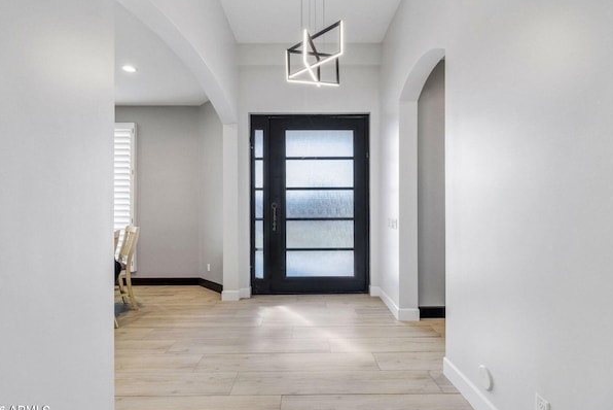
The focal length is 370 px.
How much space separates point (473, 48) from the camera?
7.34 ft

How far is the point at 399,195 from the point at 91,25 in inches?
121

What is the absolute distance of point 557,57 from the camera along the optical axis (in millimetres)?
1499

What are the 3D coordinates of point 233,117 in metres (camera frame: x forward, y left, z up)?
(4.71, 0.92, 1.10)

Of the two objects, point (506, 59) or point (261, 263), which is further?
point (261, 263)

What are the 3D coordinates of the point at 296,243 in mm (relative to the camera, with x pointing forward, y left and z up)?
(5051, 135, -531)

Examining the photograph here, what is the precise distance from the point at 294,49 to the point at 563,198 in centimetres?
220

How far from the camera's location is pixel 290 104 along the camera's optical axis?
16.2 ft

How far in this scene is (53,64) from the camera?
1326mm

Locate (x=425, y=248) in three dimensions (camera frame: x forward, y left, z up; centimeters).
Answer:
(407, -131, -48)

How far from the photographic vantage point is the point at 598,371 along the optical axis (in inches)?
50.8

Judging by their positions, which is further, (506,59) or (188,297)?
(188,297)

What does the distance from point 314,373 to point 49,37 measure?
2429mm

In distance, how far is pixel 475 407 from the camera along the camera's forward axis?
2.14 metres

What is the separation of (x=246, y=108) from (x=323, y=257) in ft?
7.36

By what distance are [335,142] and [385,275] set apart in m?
1.88

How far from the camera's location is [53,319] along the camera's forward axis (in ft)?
4.33

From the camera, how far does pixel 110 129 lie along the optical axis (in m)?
1.71

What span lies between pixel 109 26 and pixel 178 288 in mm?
4683

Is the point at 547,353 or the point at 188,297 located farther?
the point at 188,297

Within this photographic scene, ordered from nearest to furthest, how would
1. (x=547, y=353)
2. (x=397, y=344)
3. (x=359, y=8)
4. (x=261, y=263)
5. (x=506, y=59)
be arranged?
(x=547, y=353), (x=506, y=59), (x=397, y=344), (x=359, y=8), (x=261, y=263)

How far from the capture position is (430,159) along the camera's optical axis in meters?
4.07

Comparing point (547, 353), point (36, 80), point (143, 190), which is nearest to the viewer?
point (36, 80)
